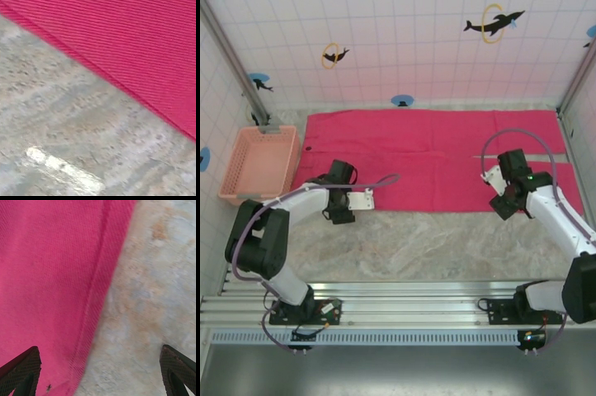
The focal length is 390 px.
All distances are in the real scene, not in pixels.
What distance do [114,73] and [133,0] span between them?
3.6 centimetres

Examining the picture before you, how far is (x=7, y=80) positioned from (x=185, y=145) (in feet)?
0.31

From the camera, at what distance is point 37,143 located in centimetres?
19.3

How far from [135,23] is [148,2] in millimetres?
12

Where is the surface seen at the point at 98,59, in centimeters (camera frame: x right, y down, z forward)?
(0.0, -1.8, 18.9)

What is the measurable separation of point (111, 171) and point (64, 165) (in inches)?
0.93

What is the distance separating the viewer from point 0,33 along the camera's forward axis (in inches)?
7.16

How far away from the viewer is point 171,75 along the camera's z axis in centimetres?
19.4

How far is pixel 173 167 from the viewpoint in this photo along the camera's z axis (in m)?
0.21

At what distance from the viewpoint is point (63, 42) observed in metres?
0.18

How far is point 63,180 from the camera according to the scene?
19.8cm

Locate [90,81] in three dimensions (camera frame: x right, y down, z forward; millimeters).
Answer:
(-3, -8, 191)

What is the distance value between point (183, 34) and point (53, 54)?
0.207 ft

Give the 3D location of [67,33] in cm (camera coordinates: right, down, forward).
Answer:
(-1.3, -2.9, 18.4)

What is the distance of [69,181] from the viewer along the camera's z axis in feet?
0.65

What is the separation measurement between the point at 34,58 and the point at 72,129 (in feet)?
0.12

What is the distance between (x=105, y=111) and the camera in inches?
7.68

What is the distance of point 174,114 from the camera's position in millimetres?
196
